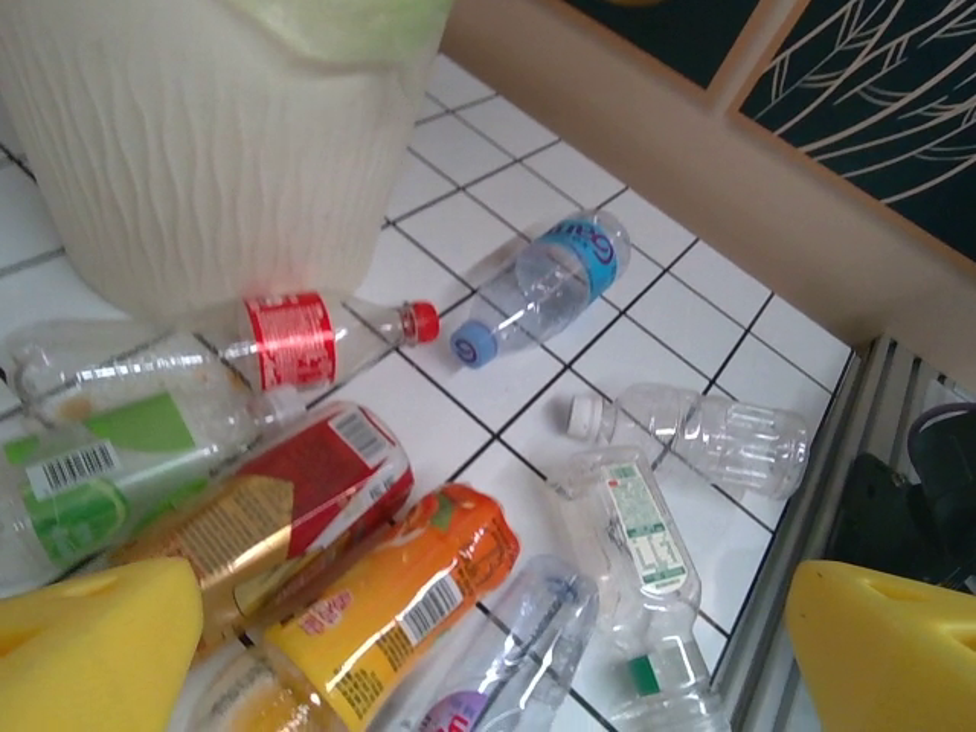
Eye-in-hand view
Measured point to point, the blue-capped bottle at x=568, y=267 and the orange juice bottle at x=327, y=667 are 320 millimeters apart.
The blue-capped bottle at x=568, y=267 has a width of 66 millimeters.
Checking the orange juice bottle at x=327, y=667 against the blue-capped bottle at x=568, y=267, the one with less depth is the orange juice bottle.
